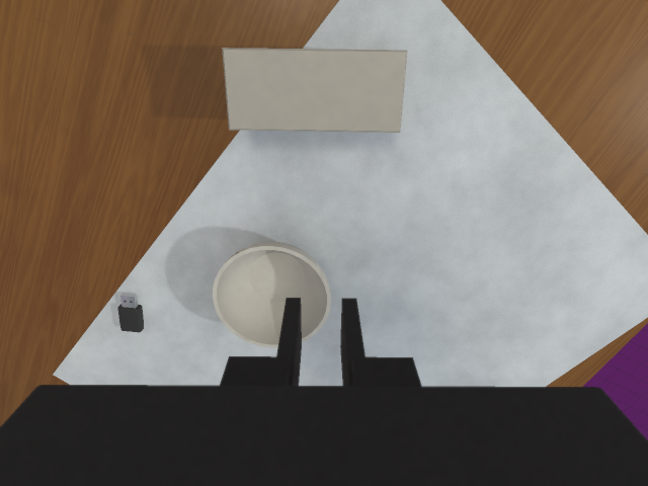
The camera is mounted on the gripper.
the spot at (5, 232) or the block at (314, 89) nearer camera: the block at (314, 89)
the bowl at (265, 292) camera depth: 13.1 inches
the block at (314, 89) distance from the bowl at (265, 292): 6.9 inches
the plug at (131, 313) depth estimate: 13.4 inches
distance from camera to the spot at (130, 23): 10.1 inches
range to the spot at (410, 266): 12.8 inches
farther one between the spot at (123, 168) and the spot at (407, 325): the spot at (407, 325)
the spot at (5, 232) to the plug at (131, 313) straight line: 4.6 inches
